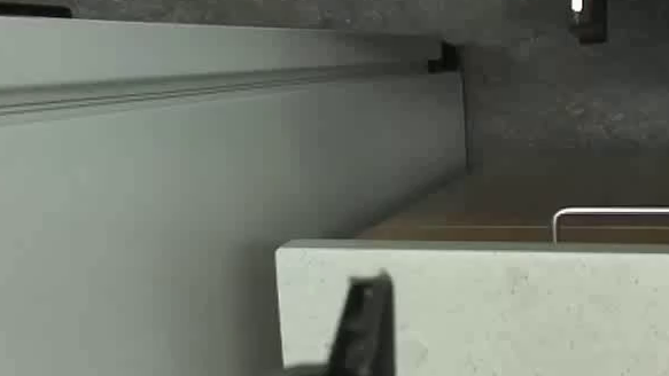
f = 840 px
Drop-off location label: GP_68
If I'm looking through this camera, how far away is the table seen at column 608, row 363? Round it.
~20 in
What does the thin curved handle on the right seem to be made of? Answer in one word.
Metal
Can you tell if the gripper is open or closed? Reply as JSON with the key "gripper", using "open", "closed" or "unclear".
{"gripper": "unclear"}
How far is the tall grey panel seen at column 56, row 284 away from the surface at column 297, row 218? Round it.
~12 in
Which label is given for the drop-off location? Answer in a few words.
Label GP_68
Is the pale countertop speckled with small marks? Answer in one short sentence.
Yes, it has small speckles on it.
depth of the tall grey panel seen at column 56, row 284
Round it.
~19 in
Tell me how far into the scene the surface at column 580, row 150 sits, measured from the camera. Round it.
~50 in
